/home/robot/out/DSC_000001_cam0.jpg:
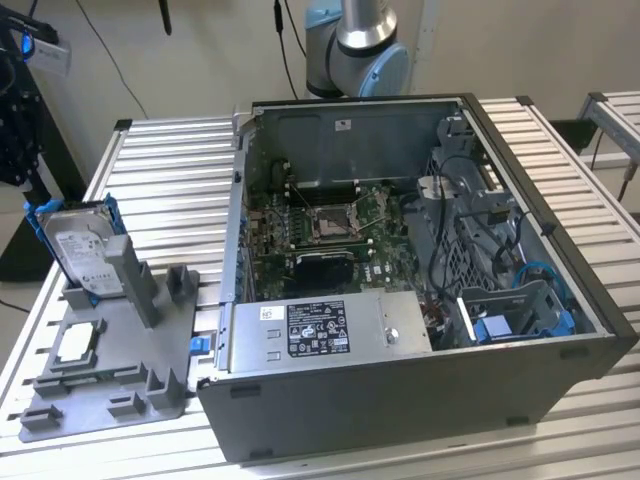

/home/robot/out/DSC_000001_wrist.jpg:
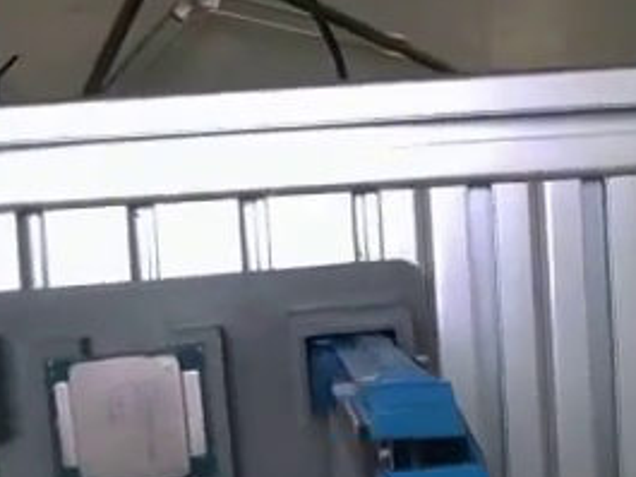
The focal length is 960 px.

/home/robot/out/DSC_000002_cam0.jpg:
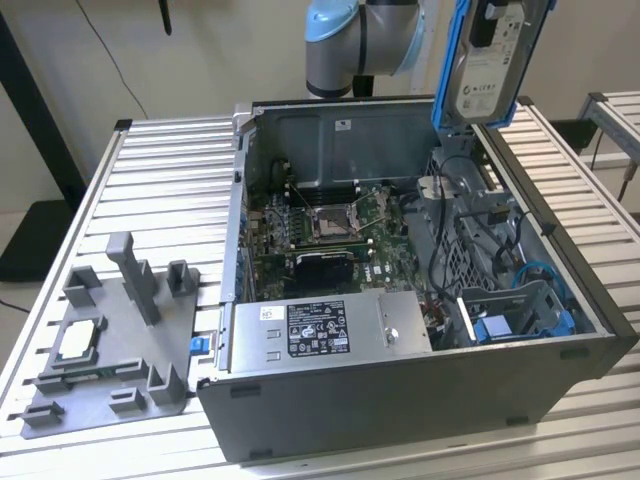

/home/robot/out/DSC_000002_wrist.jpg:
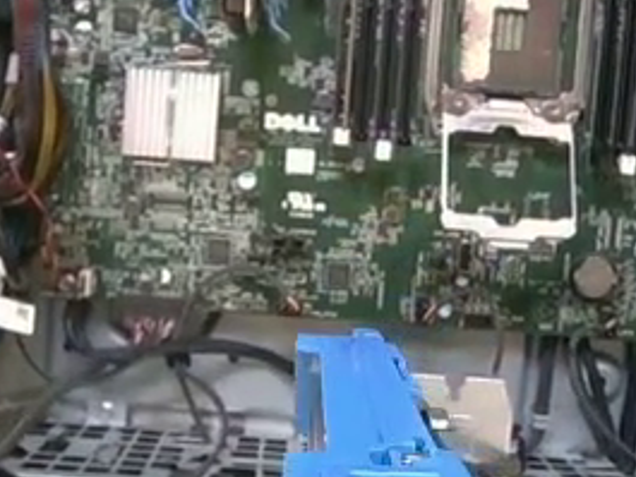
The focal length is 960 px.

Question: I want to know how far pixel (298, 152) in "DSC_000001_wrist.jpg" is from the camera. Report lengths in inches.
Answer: about 13.0 inches

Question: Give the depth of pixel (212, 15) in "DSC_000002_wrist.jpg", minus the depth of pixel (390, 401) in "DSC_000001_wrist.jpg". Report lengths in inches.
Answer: 10.3 inches

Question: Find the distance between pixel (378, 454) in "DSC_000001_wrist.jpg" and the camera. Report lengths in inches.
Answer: about 7.4 inches

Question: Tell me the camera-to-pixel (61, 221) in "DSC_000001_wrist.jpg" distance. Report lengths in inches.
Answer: about 13.0 inches

